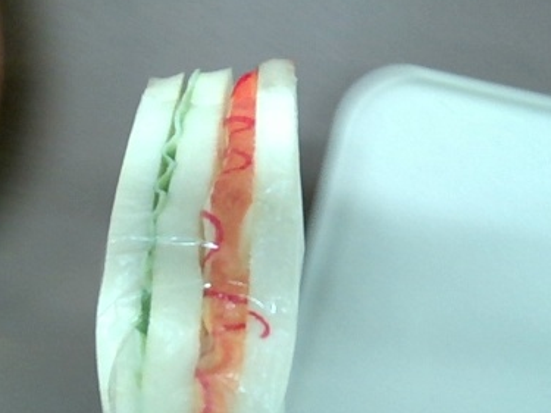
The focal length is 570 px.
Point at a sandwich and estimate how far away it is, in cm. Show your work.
Pixel: (200, 325)
Edges: (96, 322), (295, 339)
Size in pixels = √((295 - 96)² + (339 - 322)²) = 200 px
Physical size ≈ 4.6 cm
Depth = focal length · physical size / size in pixels = 570 · 4.6 / 200 = 13.1 cm
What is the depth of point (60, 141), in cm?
31.9
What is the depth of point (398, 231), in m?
0.318
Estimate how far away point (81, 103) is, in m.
0.312
